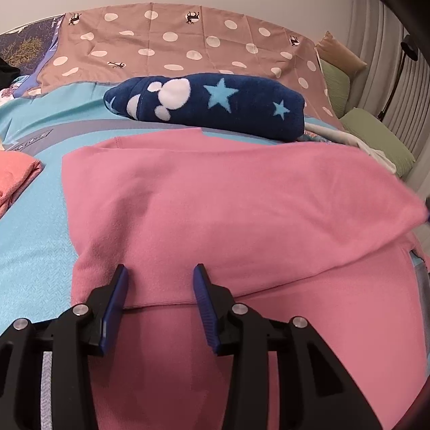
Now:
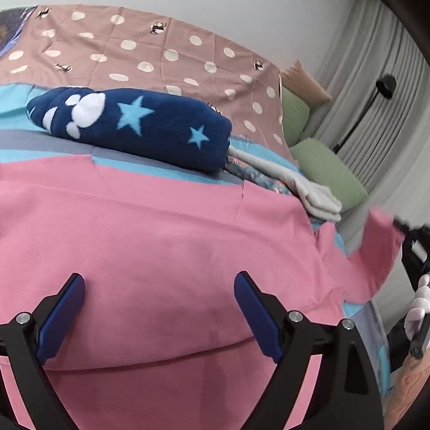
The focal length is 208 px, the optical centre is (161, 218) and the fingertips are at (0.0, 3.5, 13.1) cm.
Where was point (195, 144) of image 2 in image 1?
[279, 116]
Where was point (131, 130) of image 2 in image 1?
[222, 108]
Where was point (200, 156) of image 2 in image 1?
[284, 126]
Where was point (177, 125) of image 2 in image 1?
[261, 100]
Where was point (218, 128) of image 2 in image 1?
[294, 101]
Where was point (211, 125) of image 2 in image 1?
[288, 99]
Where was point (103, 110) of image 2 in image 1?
[190, 92]
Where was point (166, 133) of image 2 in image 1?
[253, 109]
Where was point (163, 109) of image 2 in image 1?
[246, 88]
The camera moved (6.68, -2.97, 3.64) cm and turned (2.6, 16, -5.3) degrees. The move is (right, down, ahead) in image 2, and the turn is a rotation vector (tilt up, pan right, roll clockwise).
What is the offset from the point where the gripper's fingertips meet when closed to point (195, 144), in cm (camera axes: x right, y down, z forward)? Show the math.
Match in image 1: (279, 116)
Lens distortion: too large to triangulate
Depth ≈ 24.5 cm
Right of the camera ≈ 4.3 cm
Down from the camera ≈ -9.1 cm
Offset = (right, down, depth) − fingertips = (4.3, -9.1, 24.5) − (0.0, 3.5, 13.1) = (4.3, -12.6, 11.4) cm
If I closed now, would that point be between the fingertips? no
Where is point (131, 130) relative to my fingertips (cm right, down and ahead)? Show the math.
Match in image 1: (222, 108)
Lens distortion: too large to triangulate
Depth ≈ 26.2 cm
Right of the camera ≈ -4.0 cm
Down from the camera ≈ -11.9 cm
Offset = (right, down, depth) − fingertips = (-4.0, -11.9, 26.2) − (0.0, 3.5, 13.1) = (-4.0, -15.4, 13.1) cm
If I closed now, would that point be between the fingertips? no
